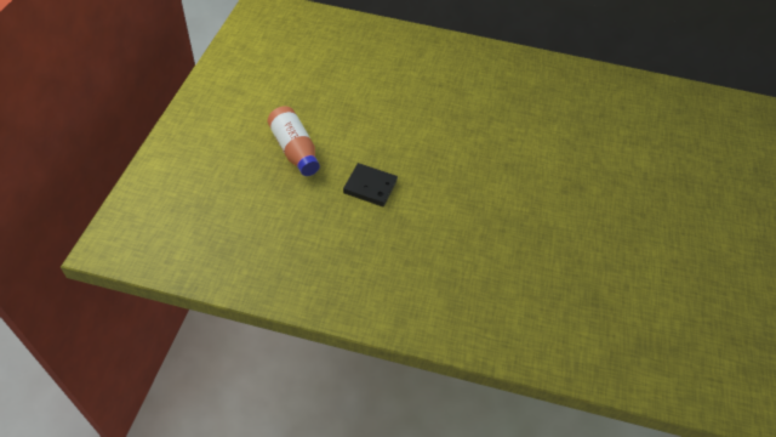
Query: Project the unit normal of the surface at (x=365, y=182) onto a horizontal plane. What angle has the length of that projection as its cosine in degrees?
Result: 90°
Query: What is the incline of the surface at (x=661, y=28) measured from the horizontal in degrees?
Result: 90°
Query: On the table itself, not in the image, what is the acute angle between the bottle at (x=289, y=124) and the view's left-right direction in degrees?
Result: 63°
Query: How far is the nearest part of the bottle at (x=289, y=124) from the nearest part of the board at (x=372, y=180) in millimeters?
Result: 46 millimetres
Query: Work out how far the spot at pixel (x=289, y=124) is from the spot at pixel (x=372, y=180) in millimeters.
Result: 153 millimetres
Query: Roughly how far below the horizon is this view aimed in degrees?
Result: 53°
